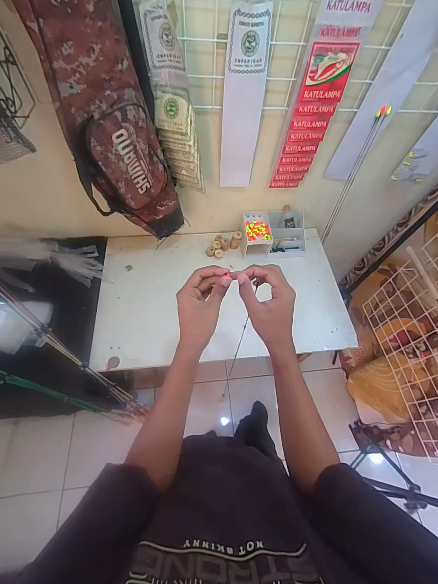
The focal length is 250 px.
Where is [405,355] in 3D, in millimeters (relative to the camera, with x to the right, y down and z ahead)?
(684, 232, 906)

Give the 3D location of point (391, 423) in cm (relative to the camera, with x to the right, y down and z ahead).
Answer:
(74.4, 56.9, 106.7)

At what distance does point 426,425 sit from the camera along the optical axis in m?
0.832

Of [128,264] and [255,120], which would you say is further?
[128,264]

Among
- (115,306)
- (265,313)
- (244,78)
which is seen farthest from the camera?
(115,306)

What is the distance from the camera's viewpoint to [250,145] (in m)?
0.658

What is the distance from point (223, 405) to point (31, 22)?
1.400 m

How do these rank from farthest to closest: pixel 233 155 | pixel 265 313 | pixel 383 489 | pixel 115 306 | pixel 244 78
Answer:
pixel 383 489 → pixel 115 306 → pixel 233 155 → pixel 244 78 → pixel 265 313

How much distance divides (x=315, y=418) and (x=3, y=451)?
1518mm

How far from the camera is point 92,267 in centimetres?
80.9

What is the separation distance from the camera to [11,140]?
39.1cm

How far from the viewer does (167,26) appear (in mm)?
462

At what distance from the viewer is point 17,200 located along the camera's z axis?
0.752 m

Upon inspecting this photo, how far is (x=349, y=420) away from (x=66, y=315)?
1384mm

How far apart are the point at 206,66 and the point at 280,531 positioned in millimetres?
781

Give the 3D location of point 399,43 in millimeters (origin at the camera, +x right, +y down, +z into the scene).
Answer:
(371, -510, 508)

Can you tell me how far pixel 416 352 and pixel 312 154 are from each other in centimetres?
75.7

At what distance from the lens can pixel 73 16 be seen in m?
0.379

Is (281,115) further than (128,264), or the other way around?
(128,264)

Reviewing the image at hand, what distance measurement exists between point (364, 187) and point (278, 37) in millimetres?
543

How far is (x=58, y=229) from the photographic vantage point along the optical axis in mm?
841

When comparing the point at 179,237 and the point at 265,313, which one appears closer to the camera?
the point at 265,313

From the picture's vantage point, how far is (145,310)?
82.8 cm
